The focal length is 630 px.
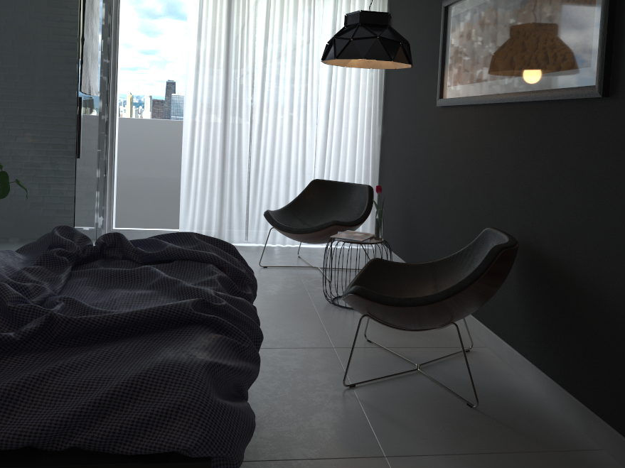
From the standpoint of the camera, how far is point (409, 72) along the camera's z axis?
5.03m

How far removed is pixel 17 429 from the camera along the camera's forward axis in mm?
1570

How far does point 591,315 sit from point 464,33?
205 centimetres

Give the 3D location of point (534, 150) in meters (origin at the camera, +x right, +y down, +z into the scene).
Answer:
(1.07, -0.40, 2.98)

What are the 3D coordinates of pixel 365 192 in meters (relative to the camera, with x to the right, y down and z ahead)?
(0.43, -0.34, 5.13)

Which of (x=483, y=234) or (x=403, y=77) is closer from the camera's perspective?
(x=483, y=234)

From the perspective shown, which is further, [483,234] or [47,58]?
[47,58]

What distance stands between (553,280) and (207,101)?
12.3 ft

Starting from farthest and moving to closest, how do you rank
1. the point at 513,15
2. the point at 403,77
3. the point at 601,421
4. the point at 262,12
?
1. the point at 262,12
2. the point at 403,77
3. the point at 513,15
4. the point at 601,421

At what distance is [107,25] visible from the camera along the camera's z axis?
532cm

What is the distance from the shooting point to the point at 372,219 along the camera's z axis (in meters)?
6.04

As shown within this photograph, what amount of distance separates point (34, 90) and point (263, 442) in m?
3.17

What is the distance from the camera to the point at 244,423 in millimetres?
1755

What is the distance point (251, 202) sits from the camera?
5.86 m

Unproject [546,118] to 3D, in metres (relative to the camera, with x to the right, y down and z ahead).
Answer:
(1.09, -0.54, 2.86)

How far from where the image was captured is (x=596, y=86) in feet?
7.88

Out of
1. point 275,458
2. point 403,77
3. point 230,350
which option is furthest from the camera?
point 403,77

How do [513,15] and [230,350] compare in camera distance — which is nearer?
[230,350]

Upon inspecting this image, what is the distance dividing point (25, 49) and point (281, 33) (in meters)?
2.19

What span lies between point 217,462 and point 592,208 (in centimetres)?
174

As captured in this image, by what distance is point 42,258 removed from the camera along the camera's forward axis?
2554 millimetres

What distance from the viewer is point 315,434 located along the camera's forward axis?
247 centimetres

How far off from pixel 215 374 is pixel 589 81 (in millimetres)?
1869
